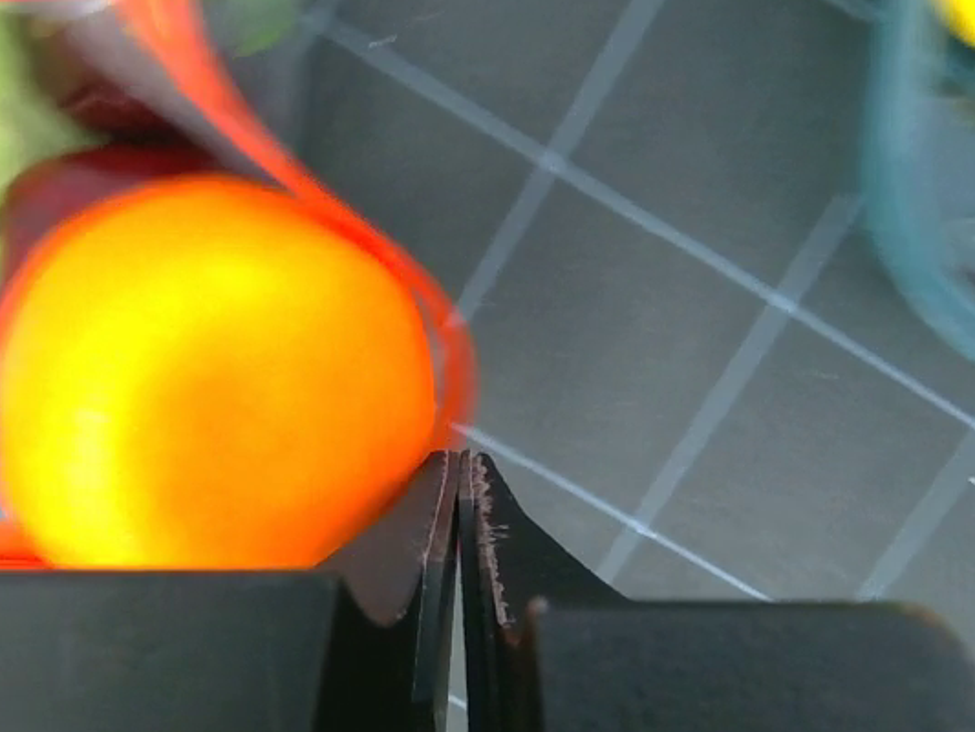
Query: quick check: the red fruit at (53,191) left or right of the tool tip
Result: Left.
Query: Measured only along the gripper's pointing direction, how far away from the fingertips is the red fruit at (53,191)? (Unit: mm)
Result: 54 mm.
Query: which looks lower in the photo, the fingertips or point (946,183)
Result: The fingertips.
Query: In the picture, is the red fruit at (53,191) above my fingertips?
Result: Yes.
